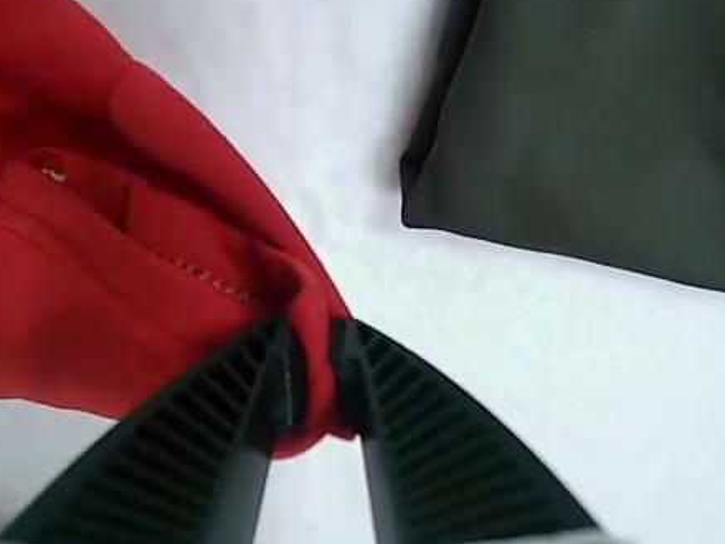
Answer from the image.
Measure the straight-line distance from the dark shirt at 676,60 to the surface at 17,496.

Approximately 23.9 cm.

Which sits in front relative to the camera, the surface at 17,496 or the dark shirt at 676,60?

The dark shirt at 676,60.

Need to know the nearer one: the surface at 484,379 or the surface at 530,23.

The surface at 530,23.

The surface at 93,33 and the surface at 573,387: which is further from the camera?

The surface at 573,387.

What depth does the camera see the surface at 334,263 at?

Approximately 21.5 cm.

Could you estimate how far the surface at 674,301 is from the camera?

Approximately 21.7 cm.

